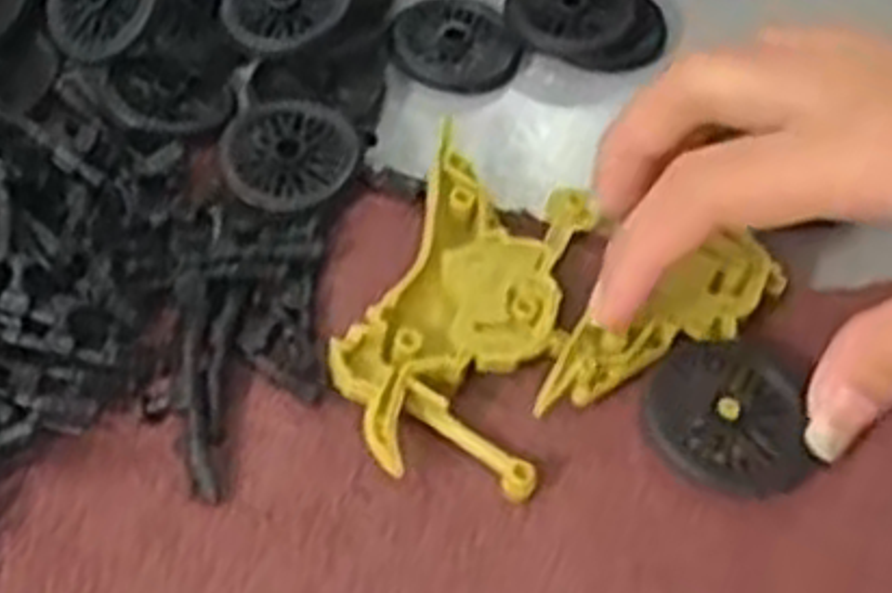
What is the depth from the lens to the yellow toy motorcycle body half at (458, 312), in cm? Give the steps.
Edge pixels: (452, 128), (377, 464)
Physical size across the line of sight ≈ 8.3 cm
Size in the image = sqrt((452 - 377)^2 + (464 - 128)^2) = 344 px
Focal length ≈ 1420 px
Depth = focal length * physical size / size in the image = 1420 * 8.3 / 344 = 34.3 cm
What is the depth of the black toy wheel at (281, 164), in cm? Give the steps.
Edge pixels: (218, 156), (361, 156)
Physical size across the line of sight ≈ 3.8 cm
Size in the image = 361 - 218 = 143 px
Depth = focal length * physical size / size in the image = 1420 * 3.8 / 143 = 37.7 cm
